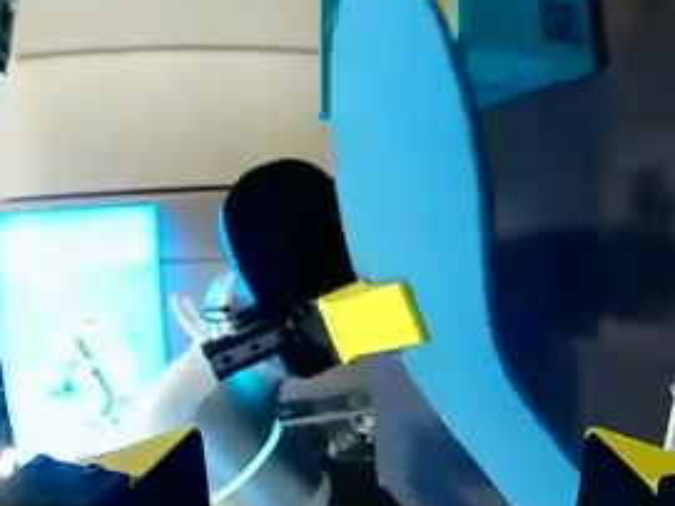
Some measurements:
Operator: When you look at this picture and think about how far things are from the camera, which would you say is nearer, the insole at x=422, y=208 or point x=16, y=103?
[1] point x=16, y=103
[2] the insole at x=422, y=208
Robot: [2] the insole at x=422, y=208
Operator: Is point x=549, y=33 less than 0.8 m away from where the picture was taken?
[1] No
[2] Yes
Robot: [2] Yes
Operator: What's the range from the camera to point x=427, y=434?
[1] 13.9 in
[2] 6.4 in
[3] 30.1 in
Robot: [3] 30.1 in
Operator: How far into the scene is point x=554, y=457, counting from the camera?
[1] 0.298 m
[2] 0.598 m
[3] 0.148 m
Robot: [3] 0.148 m
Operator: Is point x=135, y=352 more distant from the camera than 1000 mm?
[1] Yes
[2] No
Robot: [1] Yes
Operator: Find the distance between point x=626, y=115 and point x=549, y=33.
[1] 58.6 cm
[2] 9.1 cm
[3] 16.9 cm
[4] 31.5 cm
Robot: [2] 9.1 cm
